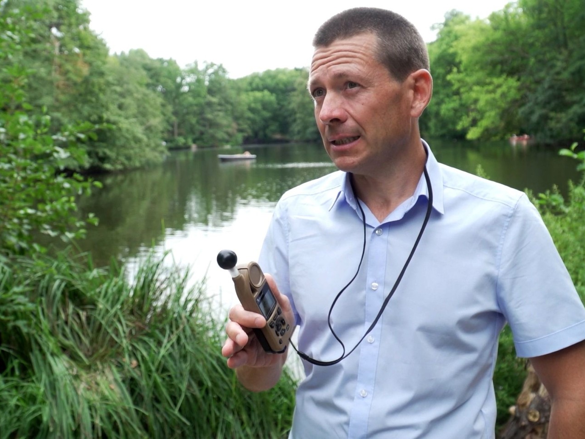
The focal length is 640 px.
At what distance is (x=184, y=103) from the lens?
66389mm

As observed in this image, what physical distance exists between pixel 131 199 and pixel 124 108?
13.9 metres

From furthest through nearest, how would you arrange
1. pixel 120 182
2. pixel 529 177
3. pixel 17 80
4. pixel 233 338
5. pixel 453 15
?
pixel 453 15 > pixel 120 182 > pixel 529 177 > pixel 17 80 > pixel 233 338

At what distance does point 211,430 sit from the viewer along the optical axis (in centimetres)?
377

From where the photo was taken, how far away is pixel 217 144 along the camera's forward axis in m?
69.1

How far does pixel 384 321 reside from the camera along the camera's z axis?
1.53 metres

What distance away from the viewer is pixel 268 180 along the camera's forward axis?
24153mm

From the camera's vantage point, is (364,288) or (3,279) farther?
(3,279)

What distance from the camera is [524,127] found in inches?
1250

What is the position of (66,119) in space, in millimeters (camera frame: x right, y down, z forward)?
(-8793, -3885, 24759)

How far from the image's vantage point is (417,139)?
1.71m

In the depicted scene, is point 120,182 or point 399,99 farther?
point 120,182

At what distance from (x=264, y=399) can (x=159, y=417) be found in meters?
0.67

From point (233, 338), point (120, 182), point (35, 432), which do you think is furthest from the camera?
point (120, 182)

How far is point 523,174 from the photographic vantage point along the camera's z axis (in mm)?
18811

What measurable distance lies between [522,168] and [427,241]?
20.8 m

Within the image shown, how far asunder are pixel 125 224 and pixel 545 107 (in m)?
21.3

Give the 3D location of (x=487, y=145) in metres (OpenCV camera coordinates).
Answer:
(12.34, -4.67, 40.40)

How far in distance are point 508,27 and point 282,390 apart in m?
33.7

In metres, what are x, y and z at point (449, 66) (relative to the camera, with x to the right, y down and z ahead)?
(12.04, -11.76, 49.08)

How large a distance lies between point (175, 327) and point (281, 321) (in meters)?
2.75

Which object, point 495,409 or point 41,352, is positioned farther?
point 41,352

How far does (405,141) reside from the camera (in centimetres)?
164
